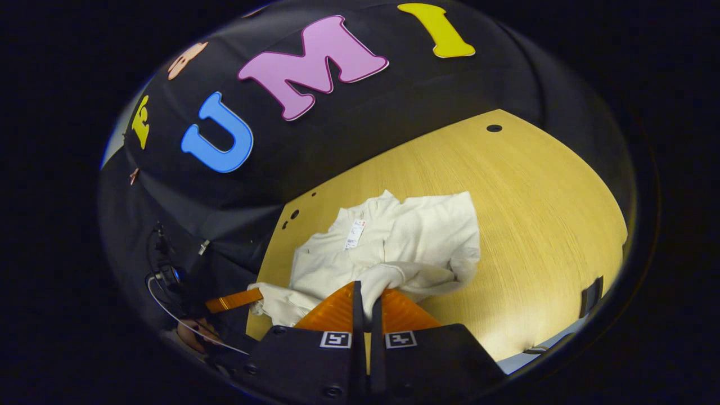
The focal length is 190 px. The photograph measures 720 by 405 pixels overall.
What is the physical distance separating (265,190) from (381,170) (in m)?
0.454

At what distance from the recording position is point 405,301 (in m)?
0.101

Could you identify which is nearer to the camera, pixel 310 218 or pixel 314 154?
pixel 314 154

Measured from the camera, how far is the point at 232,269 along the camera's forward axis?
0.763 meters

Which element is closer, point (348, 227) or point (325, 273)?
point (325, 273)

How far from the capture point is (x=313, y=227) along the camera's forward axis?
616 mm

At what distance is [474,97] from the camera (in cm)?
40.3

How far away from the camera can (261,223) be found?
0.770 metres

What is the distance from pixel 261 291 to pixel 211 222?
1.698 ft

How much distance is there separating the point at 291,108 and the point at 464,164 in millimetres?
496

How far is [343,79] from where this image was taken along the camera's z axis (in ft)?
1.111

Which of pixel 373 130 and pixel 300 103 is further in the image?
pixel 373 130

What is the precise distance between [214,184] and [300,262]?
1.494 ft

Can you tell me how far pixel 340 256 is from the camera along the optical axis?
442 millimetres

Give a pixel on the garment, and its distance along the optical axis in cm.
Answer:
[416,236], 33.9 cm

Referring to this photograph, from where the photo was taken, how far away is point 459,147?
477mm

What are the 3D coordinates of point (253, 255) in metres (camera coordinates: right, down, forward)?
(-0.583, 0.295, 0.824)

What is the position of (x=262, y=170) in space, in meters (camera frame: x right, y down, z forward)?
(-0.342, -0.144, 0.553)
